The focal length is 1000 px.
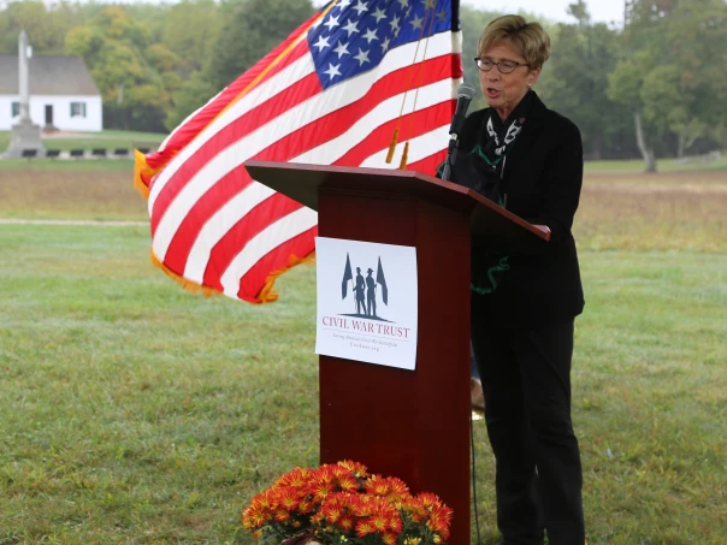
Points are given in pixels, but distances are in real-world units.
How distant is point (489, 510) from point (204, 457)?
146 centimetres

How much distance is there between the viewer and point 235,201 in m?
5.31

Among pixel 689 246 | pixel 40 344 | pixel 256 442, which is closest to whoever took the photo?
pixel 256 442

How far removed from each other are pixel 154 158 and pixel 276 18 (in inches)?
1606

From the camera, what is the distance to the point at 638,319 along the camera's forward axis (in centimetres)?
901

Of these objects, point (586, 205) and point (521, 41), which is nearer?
point (521, 41)

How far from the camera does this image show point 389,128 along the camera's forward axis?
17.5ft

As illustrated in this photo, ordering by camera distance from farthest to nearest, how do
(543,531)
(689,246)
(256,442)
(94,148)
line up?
(94,148) → (689,246) → (256,442) → (543,531)

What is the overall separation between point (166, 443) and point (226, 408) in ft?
2.35

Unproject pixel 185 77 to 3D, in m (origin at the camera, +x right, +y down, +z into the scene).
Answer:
(-9.63, -10.58, 54.55)

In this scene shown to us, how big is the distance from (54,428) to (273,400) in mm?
1274

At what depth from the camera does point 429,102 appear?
17.8ft

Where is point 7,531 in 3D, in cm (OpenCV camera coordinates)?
(-137, 100, 391)

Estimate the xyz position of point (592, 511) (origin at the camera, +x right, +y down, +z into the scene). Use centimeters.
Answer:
(97, 101, 422)

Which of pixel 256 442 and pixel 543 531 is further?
pixel 256 442

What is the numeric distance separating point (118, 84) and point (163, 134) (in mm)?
3822

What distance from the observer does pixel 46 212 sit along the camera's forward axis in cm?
2047

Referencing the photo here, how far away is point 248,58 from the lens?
44710 mm

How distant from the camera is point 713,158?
3955 cm

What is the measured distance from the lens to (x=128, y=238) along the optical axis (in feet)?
50.6

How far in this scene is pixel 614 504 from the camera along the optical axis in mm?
4286

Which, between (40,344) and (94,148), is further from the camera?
(94,148)

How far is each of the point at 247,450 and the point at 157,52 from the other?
51.6m
